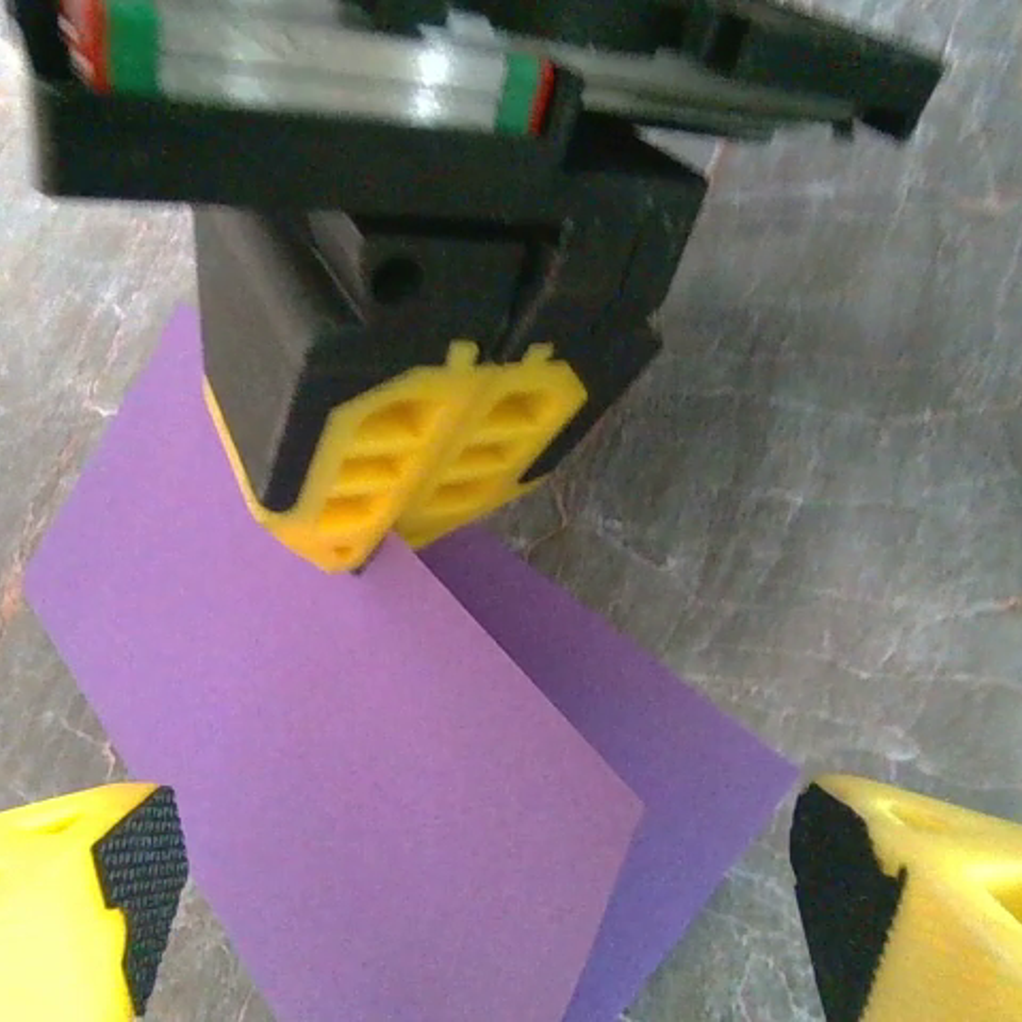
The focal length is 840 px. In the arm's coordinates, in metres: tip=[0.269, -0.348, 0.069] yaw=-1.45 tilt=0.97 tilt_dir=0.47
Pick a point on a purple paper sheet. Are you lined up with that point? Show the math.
Purple paper sheet: at (409, 835)
Where the gripper would land if lowered vertically: (575, 838)
Gap right in the picture ≈ -0.031 m
Gap up in the picture ≈ 0.002 m
Picture right, in the arm's axes = (cos(yaw), sin(yaw)) = (cos(-1.45), sin(-1.45)) = (0.121, -0.993)
Picture up, in the arm's axes = (-sin(yaw), cos(yaw)) = (0.993, 0.121)
Move = gap right × picture right + gap up × picture up = -0.031 × (0.121, -0.993) + 0.002 × (0.993, 0.121) = (-0.002, 0.031) m
New position = tip + move = (0.269, -0.348) + (-0.002, 0.031) = (0.267, -0.317) m
Length of the move = √((-0.002)² + 0.031²) = 0.031 m
Lined up (within 0.02 m)? 0.031 ≥ 0.02, so no
